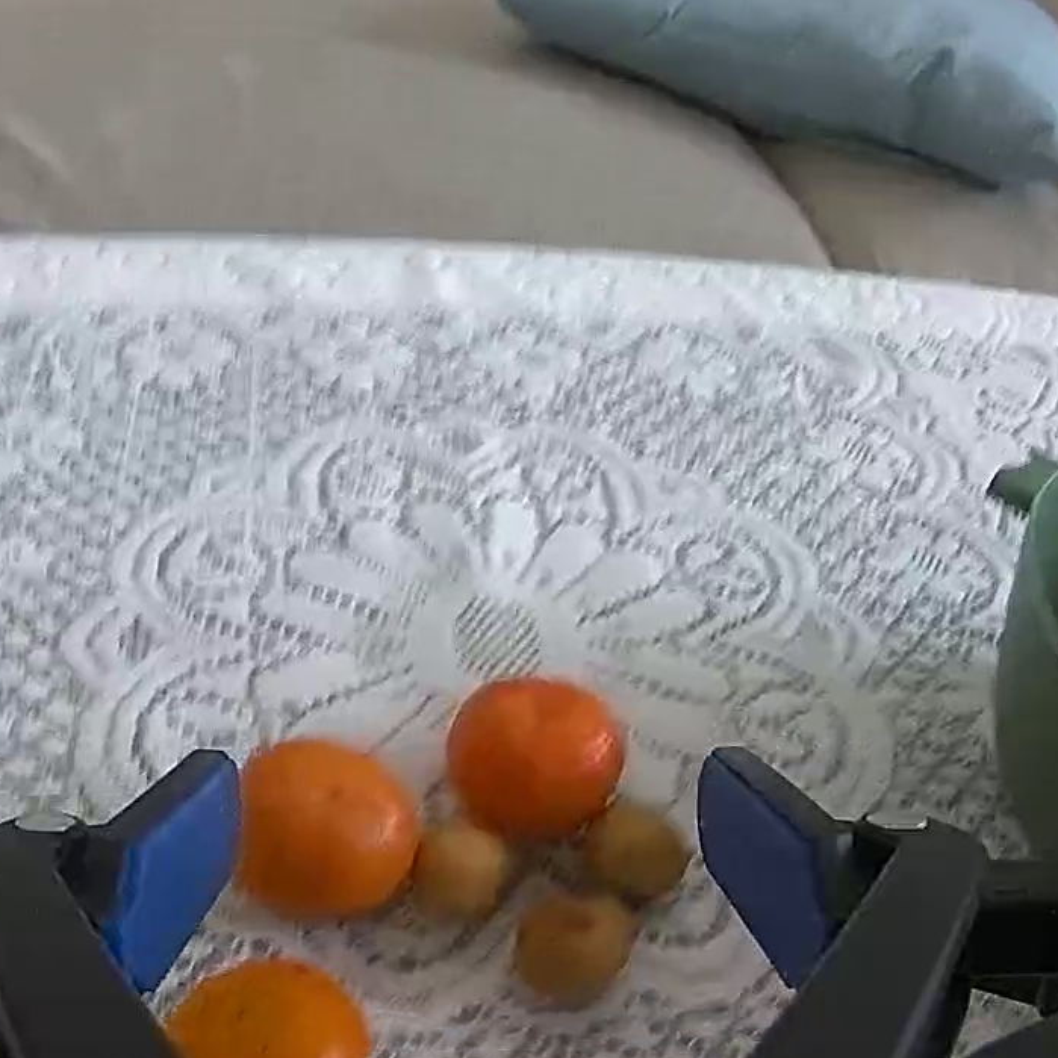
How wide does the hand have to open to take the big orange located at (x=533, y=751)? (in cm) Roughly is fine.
approximately 5 centimeters

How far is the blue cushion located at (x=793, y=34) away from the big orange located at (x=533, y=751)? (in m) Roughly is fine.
approximately 0.65 meters

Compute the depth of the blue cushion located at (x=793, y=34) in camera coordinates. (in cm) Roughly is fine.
approximately 74 centimeters

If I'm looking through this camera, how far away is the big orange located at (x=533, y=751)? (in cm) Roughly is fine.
approximately 28 centimeters

